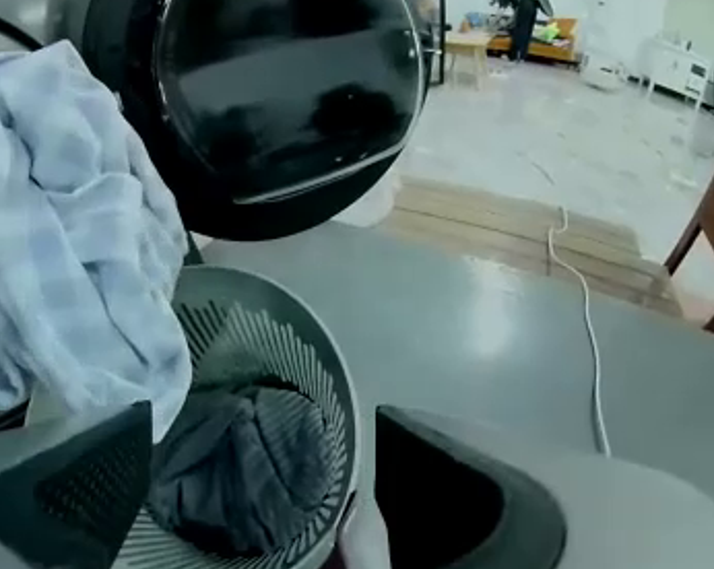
[request] Find the depth of the point at (417, 400).
[reply] Approximately 54.6 cm.
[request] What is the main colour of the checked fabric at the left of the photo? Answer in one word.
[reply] Blue
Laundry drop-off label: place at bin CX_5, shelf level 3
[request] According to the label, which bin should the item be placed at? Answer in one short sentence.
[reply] The item should be placed at bin CX_5.
[request] Find the depth of the crumpled dark grey garment at (234, 471).
[reply] Approximately 33.9 cm.
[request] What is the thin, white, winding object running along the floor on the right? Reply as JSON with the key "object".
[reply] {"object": "cable"}
[request] Distance from camera to the point at (485, 147) minus distance to the point at (446, 182): what is it?
[reply] Approximately 61.3 cm.
[request] As seen in the photo, which lies farther from the camera: the point at (483, 126) or the point at (300, 396)?
[reply] The point at (483, 126).
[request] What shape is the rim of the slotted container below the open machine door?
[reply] The rim is round.
